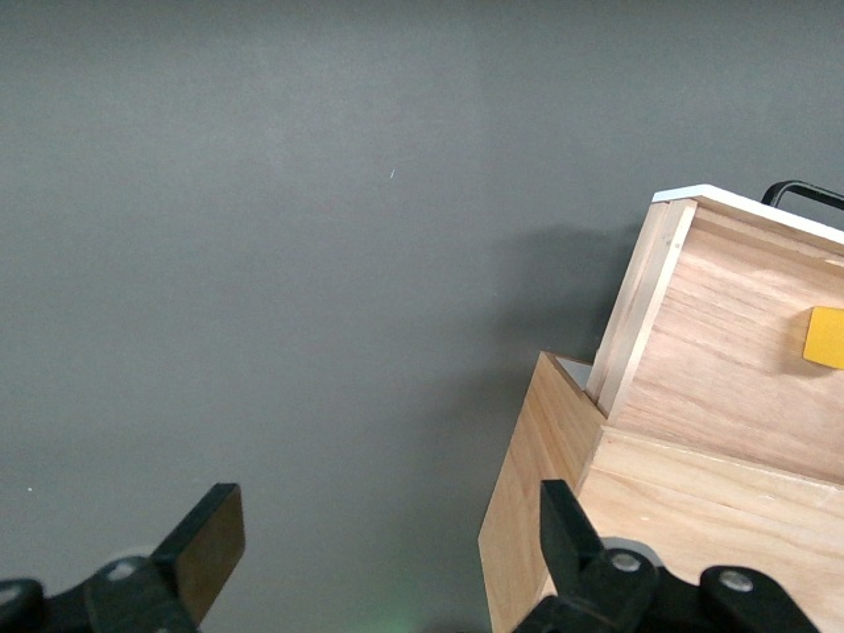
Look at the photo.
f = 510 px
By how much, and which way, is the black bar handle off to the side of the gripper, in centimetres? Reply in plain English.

Something like 33.4 centimetres right.

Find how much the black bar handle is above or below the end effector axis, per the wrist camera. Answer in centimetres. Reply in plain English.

A correction of 14.2 centimetres up.

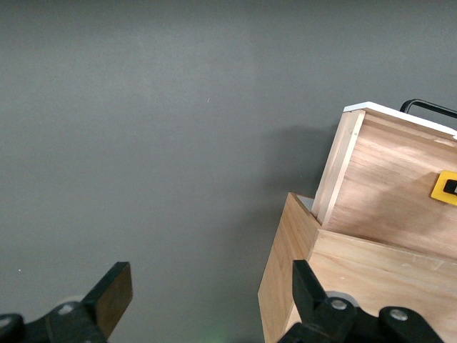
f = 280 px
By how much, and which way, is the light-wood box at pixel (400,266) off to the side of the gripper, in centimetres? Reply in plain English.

Something like 25.7 centimetres right.

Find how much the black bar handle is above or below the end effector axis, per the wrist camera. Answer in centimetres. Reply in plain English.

A correction of 14.9 centimetres up.

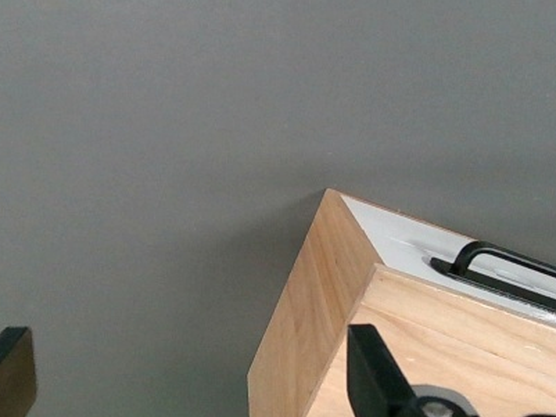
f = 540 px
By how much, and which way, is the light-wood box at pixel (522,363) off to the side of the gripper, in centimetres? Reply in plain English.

Something like 24.0 centimetres right.

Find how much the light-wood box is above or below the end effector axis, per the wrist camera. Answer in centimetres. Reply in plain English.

A correction of 11.9 centimetres down.

